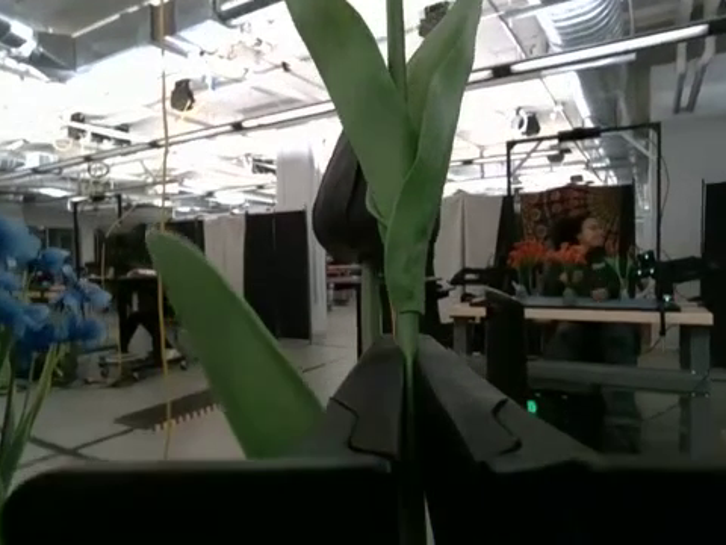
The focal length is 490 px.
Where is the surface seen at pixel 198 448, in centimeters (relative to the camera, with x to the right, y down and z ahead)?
(-104.6, 112.2, 309.1)

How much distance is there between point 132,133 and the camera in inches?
206.65

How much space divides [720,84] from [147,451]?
6.16 meters

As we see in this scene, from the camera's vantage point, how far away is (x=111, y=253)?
494.5 cm

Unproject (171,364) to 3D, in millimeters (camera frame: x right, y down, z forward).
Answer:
(-2096, 1002, 5318)

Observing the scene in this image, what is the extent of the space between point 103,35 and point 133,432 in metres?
3.04

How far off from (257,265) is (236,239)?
17.37 inches

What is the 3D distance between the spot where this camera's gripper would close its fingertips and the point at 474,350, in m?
3.07

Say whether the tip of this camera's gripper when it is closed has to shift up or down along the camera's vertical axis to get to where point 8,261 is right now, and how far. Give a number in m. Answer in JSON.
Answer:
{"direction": "up", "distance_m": 0.024}

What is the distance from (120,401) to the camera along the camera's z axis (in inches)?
161.36

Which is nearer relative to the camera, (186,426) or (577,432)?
(577,432)

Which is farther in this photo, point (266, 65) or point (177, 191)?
point (177, 191)

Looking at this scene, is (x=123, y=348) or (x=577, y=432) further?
(x=123, y=348)

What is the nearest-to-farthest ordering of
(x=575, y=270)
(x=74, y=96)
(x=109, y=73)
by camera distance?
(x=575, y=270) → (x=109, y=73) → (x=74, y=96)

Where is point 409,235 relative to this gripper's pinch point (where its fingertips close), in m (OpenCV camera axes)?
(0.001, -0.027, 0.003)

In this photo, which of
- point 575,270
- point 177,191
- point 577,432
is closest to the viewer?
point 577,432

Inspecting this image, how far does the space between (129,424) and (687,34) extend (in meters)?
4.52

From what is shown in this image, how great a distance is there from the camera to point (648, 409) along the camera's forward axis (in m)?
3.27

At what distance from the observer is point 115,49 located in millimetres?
3719

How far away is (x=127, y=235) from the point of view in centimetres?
495.1

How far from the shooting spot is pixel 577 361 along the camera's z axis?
2719 mm

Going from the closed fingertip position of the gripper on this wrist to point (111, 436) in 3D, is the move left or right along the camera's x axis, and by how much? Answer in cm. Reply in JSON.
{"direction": "left", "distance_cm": 173.3}

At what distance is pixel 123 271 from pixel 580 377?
435.1 centimetres

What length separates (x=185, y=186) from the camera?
562.1 cm

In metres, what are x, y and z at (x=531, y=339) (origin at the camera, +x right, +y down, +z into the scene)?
(0.987, 0.395, 2.878)

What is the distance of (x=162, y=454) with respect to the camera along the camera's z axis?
9.885 ft

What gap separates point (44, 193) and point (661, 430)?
589.5 centimetres
